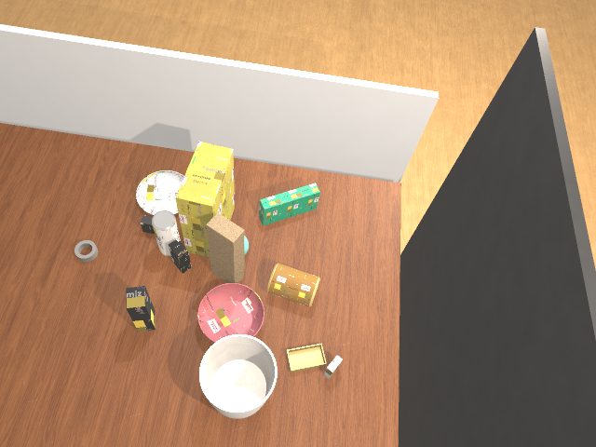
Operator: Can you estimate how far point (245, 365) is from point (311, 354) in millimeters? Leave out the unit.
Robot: 151
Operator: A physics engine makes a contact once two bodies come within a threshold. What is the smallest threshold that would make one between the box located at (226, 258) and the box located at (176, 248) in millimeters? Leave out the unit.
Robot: 50
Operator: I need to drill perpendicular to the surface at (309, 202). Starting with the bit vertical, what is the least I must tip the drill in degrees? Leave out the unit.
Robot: 90
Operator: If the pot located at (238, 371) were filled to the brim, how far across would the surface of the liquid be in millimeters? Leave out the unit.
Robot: 142
